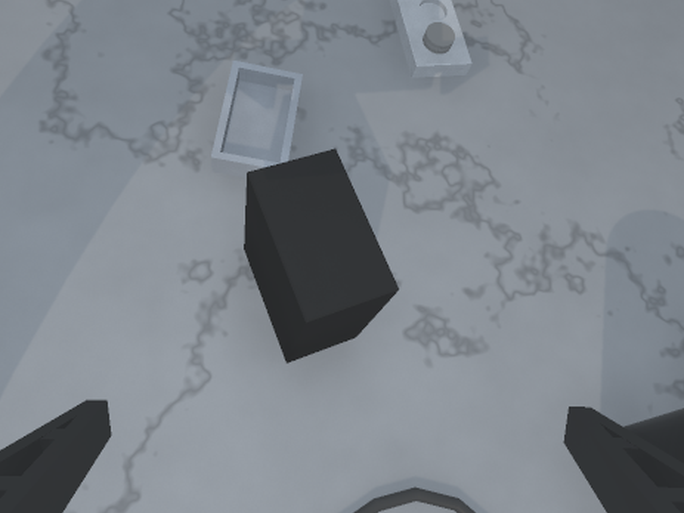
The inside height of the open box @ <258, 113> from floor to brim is 1.2 centimetres.
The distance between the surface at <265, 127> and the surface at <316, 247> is 14.1 centimetres.
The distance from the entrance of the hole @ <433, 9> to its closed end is 0.4 centimetres.
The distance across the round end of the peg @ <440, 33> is 2.0 centimetres.
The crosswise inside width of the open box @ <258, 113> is 3.4 centimetres.
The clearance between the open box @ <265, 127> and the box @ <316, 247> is 3.2 centimetres.
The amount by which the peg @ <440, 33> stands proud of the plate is 0.8 centimetres.
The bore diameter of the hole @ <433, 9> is 2.0 centimetres.
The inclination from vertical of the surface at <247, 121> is 90°.
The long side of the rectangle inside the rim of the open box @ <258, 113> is 6.1 centimetres.
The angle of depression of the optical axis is 66°.
